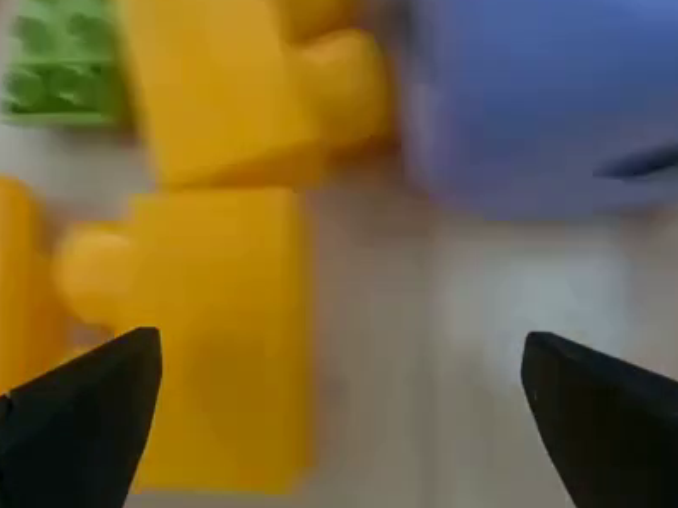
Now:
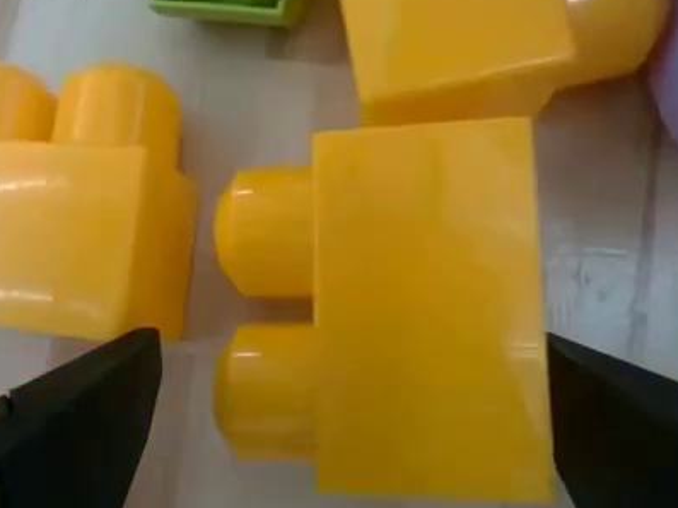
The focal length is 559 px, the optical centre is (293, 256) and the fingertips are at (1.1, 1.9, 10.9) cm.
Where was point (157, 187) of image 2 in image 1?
[15, 267]
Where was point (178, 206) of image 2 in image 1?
[39, 279]
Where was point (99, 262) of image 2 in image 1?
out of view
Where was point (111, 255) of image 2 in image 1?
out of view
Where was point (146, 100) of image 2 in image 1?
[2, 199]
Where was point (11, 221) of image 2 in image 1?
out of view
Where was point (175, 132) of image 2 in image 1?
[31, 221]
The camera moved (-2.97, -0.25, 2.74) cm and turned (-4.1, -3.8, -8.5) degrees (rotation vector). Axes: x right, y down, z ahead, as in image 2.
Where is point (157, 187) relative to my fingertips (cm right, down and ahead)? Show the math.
Match in image 1: (15, 267)
Lens distortion: small
With the camera's turn undone = (15, 267) rotated by (4.1, 3.8, 8.5) degrees = (63, 190)
Shift in x = 63 - 157 = -94 px
Pixels from centre = 63 - 293 = -230 px
Depth = (focal length * move right - pixels from centre * move ahead) / shift = (559 * (-2.97) - (-230) * 2.74) / (-94) = (-1660.23 - (-630.2)) / (-94) = -1030.03 / (-94) = 11.0 cm
Right of the camera = (x - centre x) * depth / focal length = (157 - 293) * 11.0 / 559 = -2.7 cm
Down from the camera = (y - centre y) * depth / focal length = (187 - 256) * 11.0 / 559 = -1.4 cm
From the fingertips = (right, down, depth) - fingertips = (-2.7, -1.4, 11.0) - (1.1, 1.9, 10.9) = (-3.8, -3.3, 0.1) cm
Would the fingertips close on that exact spot? no
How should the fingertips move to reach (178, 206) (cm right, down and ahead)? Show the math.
Match in image 1: (39, 279)
Lens distortion: small
With the camera's turn undone = (39, 279) rotated by (4.1, 3.8, 8.5) degrees = (84, 205)
Shift in x = 84 - 178 = -94 px
Pixels from centre = 84 - 293 = -209 px
Depth = (focal length * move right - pixels from centre * move ahead) / shift = (559 * (-2.97) - (-209) * 2.74) / (-94) = (-1660.23 - (-572.66)) / (-94) = -1087.57 / (-94) = 11.6 cm
Right of the camera = (x - centre x) * depth / focal length = (178 - 293) * 11.6 / 559 = -2.4 cm
Down from the camera = (y - centre y) * depth / focal length = (206 - 256) * 11.6 / 559 = -1.0 cm
From the fingertips = (right, down, depth) - fingertips = (-2.4, -1.0, 11.6) - (1.1, 1.9, 10.9) = (-3.5, -2.9, 0.7) cm
Would the fingertips close on that exact spot? no
